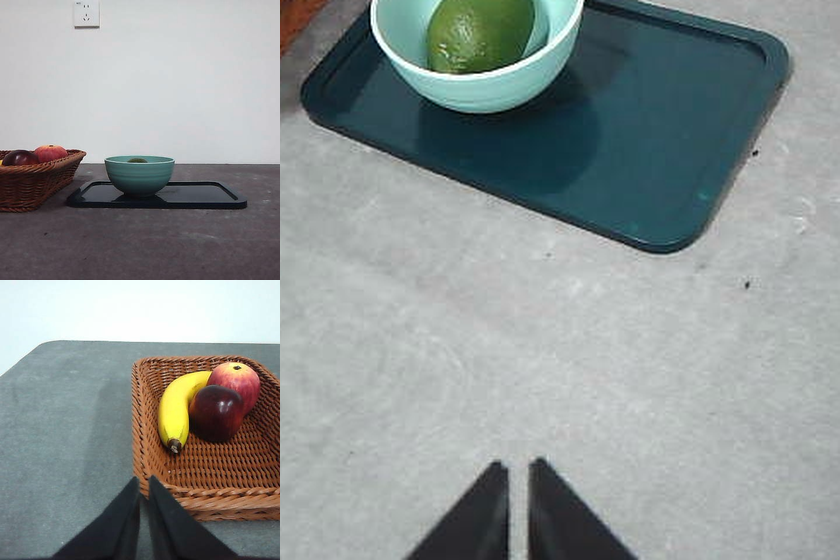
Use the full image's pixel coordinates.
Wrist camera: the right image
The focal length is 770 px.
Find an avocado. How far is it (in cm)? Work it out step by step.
Location: (479, 18)
Opposite edges: (429, 21), (534, 21)
Apparent size = 534 - 429 = 105 px
True size ≈ 6.2 cm
Distance = focal length * true size / apparent size = 770 * 6.2 / 105 = 45.5 cm
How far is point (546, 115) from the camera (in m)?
0.46
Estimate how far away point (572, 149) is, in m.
0.45
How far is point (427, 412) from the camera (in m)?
0.38
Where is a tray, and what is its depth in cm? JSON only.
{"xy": [672, 115], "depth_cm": 45.0}
